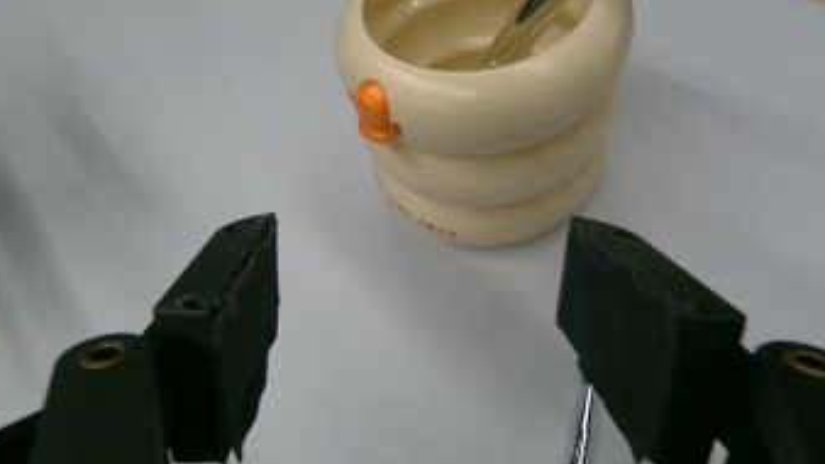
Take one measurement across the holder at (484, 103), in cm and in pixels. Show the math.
Real size ≈ 9.9 cm
Opposite edges: (340, 44), (611, 109)
Size in the image = √((611 − 340)² + (109 − 44)²) = 279 px
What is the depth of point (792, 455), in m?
0.05
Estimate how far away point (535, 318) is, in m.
0.22
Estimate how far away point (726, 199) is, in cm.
22.2
